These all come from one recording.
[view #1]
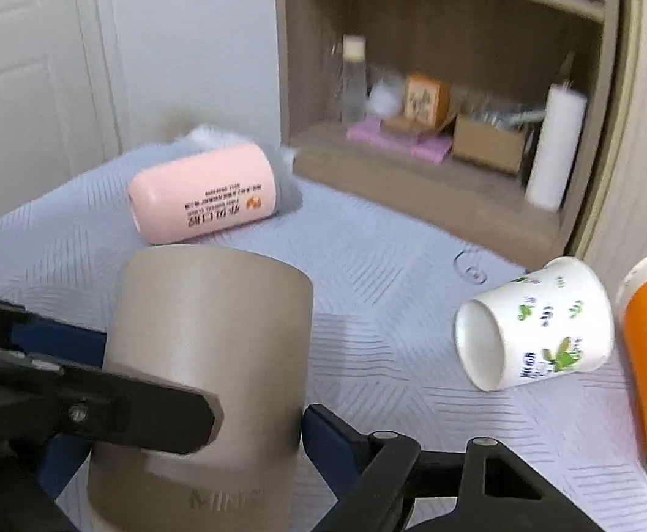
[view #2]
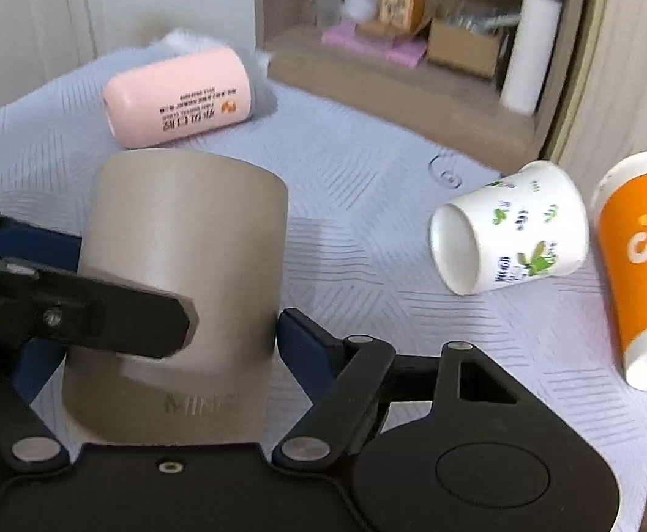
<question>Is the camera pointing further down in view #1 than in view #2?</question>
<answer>no</answer>
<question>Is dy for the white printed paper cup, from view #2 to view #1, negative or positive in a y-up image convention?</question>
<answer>negative</answer>
